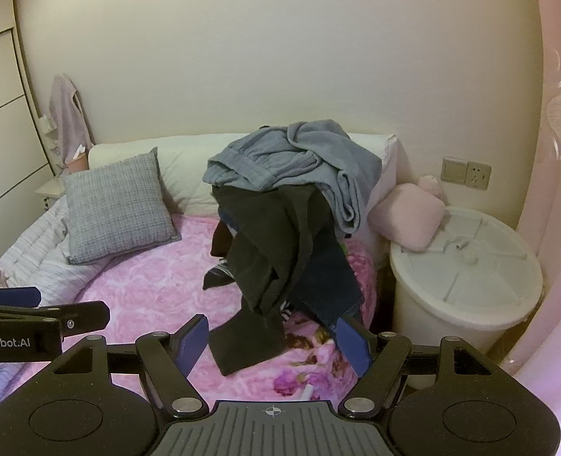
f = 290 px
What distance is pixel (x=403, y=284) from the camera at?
I'd say 26.2 in.
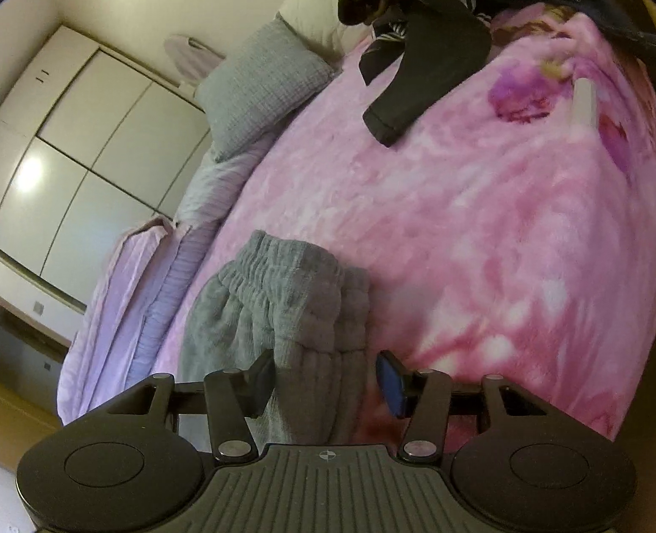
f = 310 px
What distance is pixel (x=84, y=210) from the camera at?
I'd say 69.2 in.
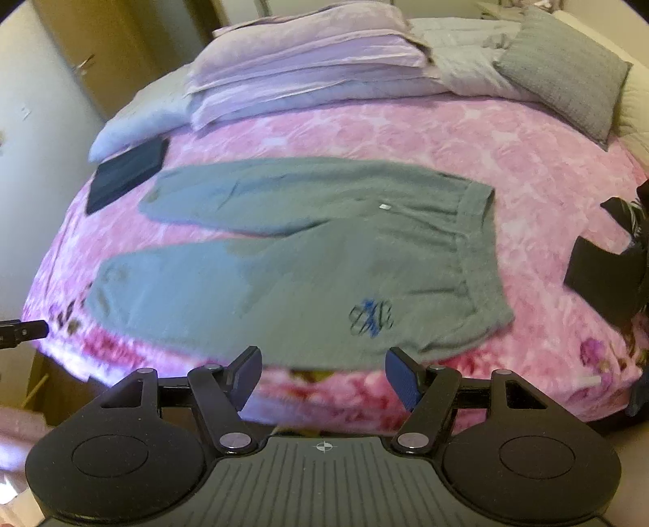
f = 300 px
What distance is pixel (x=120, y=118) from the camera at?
I'd say 37.1 in.
